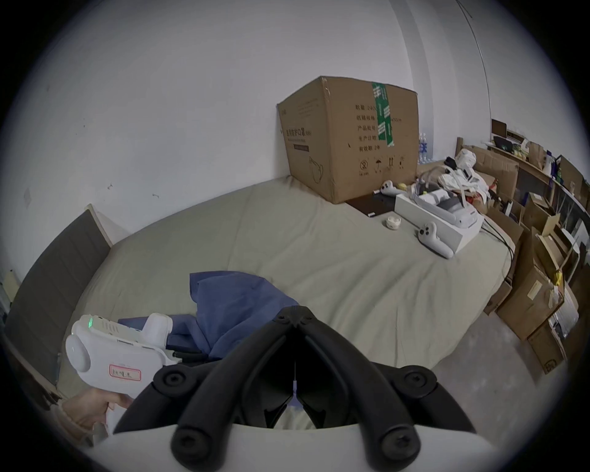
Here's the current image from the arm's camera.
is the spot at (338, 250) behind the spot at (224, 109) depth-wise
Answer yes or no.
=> no
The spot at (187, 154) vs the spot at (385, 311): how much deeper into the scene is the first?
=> Approximately 58.1 centimeters.
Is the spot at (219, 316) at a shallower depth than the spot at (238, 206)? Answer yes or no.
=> yes
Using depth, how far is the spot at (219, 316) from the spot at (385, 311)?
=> I get 32.1 centimeters.
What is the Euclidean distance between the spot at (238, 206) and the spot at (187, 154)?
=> About 52.1 centimeters, straight-line.
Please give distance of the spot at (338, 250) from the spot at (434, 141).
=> I'd say 176.8 centimeters.
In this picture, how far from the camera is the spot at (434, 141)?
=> 119.1 centimeters or so.
